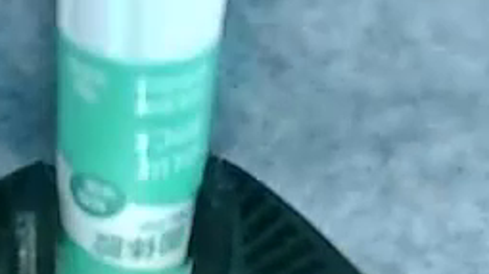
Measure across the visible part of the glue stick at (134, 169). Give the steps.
True size ≈ 1.8 cm
Edge pixels: (57, 168), (201, 170)
Size in the image = √((201 − 57)² + (170 − 168)²) = 144 px
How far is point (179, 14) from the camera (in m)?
0.093
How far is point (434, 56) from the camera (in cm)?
11.5
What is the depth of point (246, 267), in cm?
10.1
